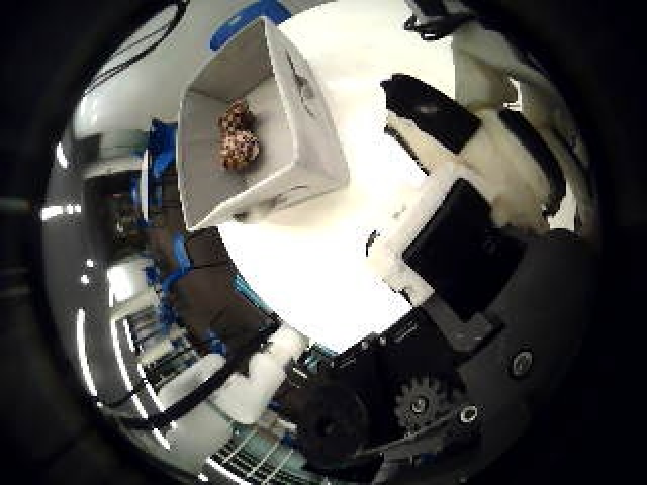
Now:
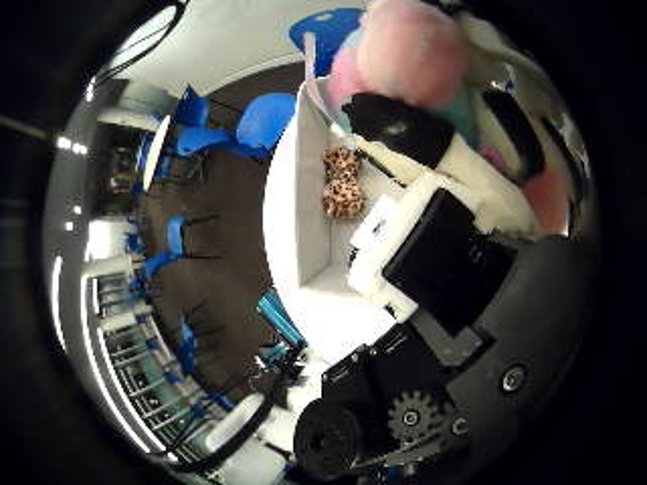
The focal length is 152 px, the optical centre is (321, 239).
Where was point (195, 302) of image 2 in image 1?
[217, 310]
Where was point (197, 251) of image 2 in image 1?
[205, 261]
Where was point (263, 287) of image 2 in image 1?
hidden
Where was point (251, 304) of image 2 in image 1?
hidden
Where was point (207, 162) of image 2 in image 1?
hidden
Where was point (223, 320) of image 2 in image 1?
[246, 319]
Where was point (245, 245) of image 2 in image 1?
hidden
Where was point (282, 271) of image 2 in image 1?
[230, 240]
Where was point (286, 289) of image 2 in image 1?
[237, 256]
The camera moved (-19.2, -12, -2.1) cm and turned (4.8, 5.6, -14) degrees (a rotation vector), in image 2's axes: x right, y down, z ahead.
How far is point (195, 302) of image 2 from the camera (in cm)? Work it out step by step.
In image 1: (217, 310)
Lens distortion: too large to triangulate
Estimated depth: about 203.7 cm
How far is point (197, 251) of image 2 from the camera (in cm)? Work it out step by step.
In image 1: (205, 261)
Lens distortion: too large to triangulate
Estimated depth: about 190.2 cm
